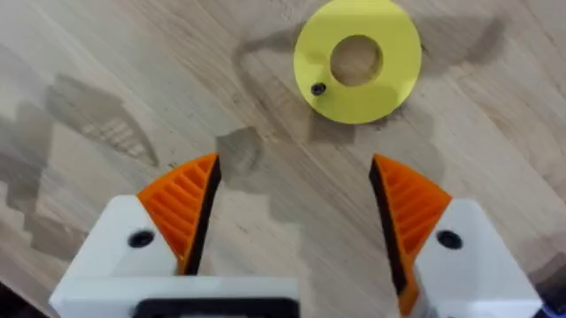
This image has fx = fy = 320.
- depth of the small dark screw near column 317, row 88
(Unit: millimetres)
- Around 231 millimetres
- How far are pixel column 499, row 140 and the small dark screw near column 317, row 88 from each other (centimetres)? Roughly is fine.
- Around 15 centimetres
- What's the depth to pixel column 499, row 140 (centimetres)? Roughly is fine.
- Around 25 centimetres
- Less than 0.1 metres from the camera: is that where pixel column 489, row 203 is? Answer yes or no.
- No
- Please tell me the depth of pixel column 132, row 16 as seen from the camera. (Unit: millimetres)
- Around 251 millimetres
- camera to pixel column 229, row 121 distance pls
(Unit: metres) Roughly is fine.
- Around 0.27 metres
